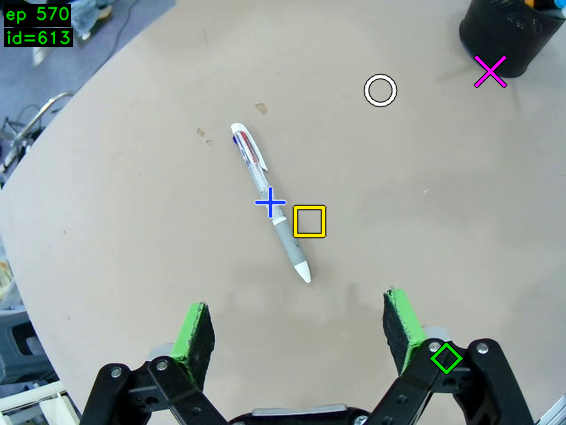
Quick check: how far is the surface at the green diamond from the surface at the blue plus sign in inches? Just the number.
7.1
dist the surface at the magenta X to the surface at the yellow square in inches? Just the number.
8.6
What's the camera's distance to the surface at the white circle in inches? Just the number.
9.8
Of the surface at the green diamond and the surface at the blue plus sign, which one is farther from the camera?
surface at the blue plus sign
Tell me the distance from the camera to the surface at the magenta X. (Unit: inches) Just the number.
9.0
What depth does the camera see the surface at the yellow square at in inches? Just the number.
9.8
